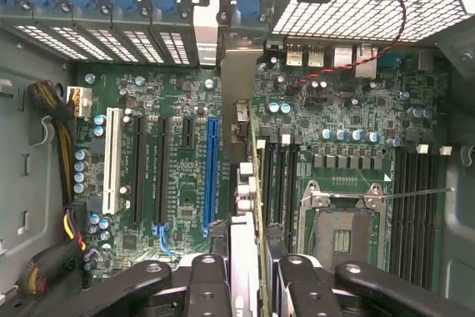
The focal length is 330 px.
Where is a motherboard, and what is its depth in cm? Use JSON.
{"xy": [152, 170], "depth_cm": 27.7}
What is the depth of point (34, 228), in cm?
23.2
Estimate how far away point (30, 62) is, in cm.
21.6
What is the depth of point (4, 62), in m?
0.190
